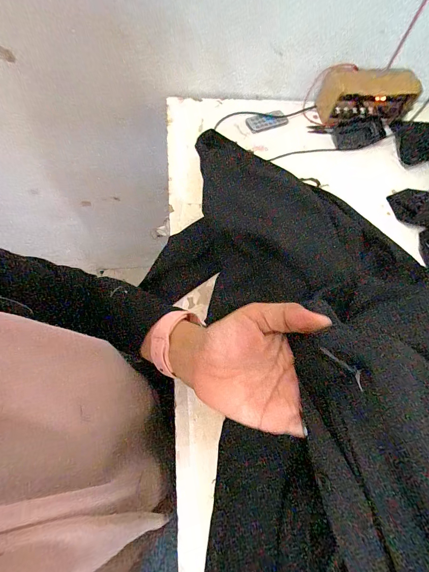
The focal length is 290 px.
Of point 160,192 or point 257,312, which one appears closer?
point 257,312

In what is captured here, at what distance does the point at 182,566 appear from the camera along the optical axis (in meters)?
0.311

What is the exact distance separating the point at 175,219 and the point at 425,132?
1.618 feet

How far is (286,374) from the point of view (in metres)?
0.209

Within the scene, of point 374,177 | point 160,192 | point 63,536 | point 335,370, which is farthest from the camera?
point 374,177

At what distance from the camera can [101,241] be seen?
473 millimetres

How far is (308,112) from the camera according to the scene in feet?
1.816

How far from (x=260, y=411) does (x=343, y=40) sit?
2.077 ft

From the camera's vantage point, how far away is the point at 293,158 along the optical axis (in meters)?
0.521

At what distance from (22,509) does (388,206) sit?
583 millimetres

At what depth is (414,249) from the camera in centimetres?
46.3

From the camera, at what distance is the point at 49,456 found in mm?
176

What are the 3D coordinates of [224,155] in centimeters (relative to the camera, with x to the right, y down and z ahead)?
(1.7, -21.2, 45.2)

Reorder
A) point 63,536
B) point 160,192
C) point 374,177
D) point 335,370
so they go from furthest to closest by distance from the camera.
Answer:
point 374,177
point 160,192
point 335,370
point 63,536

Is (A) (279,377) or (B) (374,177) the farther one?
(B) (374,177)

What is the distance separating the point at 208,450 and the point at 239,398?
17.5 centimetres

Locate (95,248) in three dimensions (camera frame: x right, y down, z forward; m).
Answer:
(-0.194, -0.063, 0.478)

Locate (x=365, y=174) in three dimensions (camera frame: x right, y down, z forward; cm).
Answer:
(28.1, -20.7, 50.8)

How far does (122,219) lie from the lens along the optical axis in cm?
45.8

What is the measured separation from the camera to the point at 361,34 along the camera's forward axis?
475 mm

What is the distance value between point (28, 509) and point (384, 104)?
2.426 feet

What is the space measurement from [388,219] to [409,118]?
0.713ft

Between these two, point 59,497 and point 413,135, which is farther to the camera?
point 413,135
